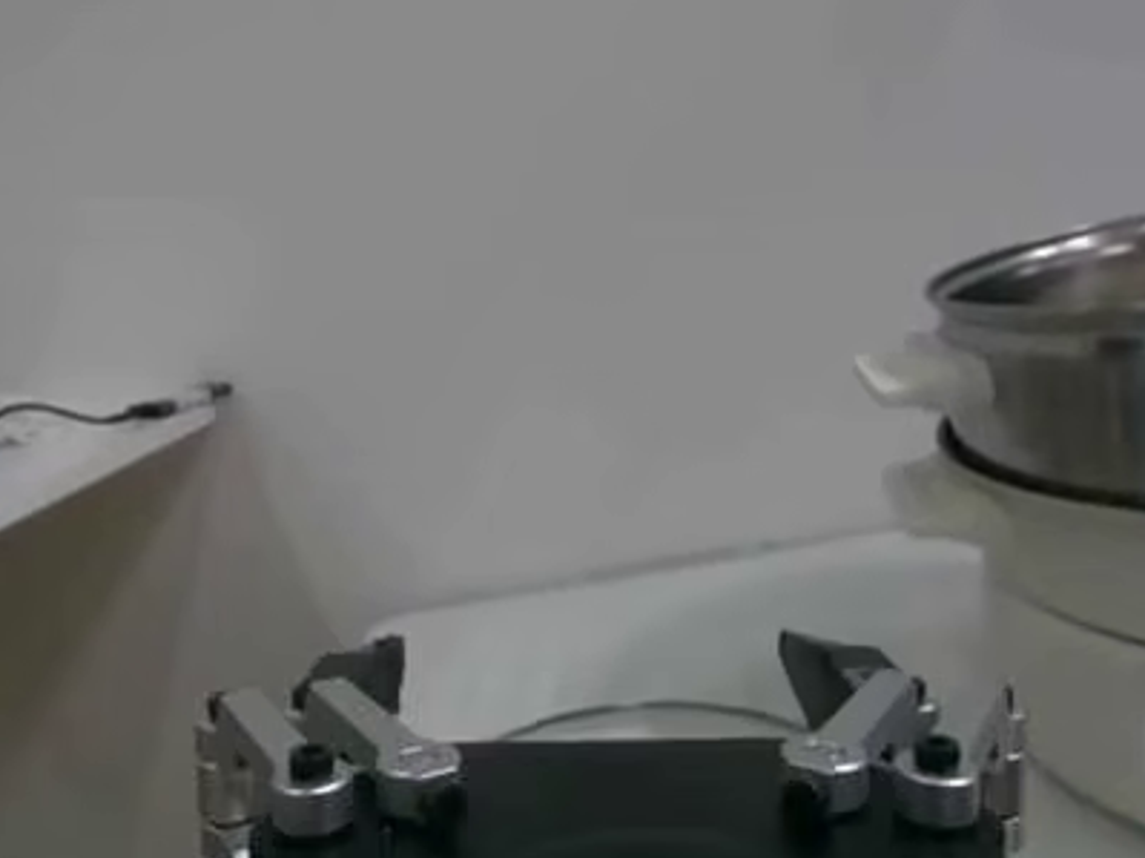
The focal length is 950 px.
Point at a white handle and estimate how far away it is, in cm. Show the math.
Position in the image: (928, 377)
Edge pixels: (856, 373), (988, 373)
Span in pixels = 988 − 856 = 132 px
True span ≈ 5.7 cm
Distance from the camera = focal length × true span / span in pixels = 950 × 5.7 / 132 = 41.0 cm
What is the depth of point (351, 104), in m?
0.722
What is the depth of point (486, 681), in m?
0.649
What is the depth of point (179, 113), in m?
0.741
